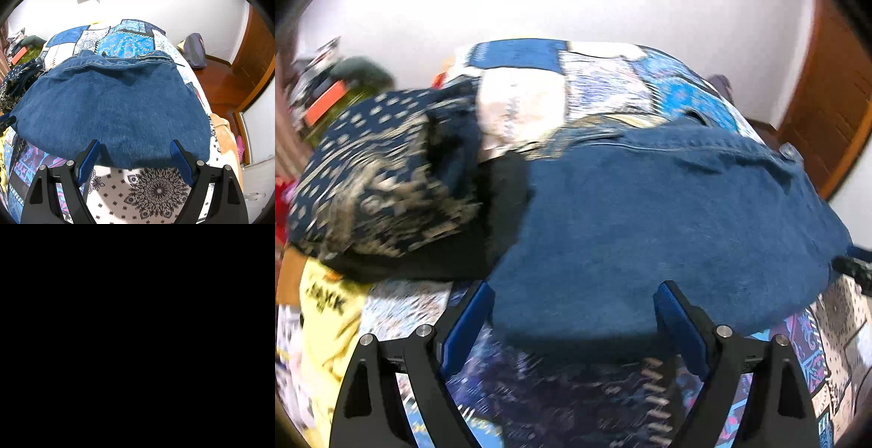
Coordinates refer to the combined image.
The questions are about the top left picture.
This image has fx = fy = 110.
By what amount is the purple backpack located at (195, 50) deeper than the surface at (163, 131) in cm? 77.1
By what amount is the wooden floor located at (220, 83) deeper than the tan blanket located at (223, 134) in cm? 76.6
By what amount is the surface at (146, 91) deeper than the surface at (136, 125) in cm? 3.4
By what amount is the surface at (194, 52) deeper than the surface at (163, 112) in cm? 76.6
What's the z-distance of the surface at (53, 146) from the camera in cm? 12.5
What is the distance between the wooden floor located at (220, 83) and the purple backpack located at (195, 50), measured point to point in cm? 49.5
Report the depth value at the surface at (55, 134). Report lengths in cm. 13.3
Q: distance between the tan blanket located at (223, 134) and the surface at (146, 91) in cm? 19.2
